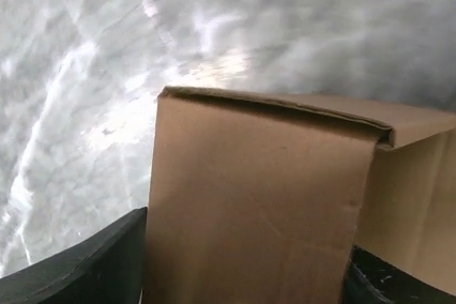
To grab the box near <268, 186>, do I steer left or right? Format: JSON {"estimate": "right"}
